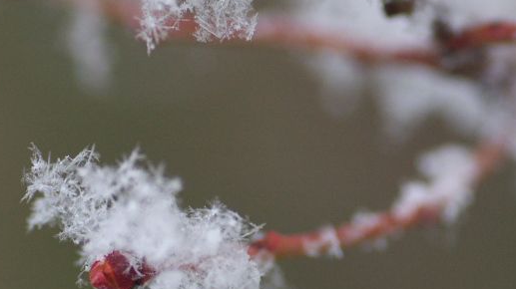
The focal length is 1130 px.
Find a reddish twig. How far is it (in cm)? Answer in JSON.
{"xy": [370, 221], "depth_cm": 8.9}
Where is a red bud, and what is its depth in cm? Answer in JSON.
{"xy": [117, 274], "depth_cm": 7.4}
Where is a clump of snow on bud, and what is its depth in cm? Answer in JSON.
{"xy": [181, 266], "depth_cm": 7.6}
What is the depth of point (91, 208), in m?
0.08
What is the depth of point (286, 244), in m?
0.08
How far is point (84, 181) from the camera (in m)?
0.08
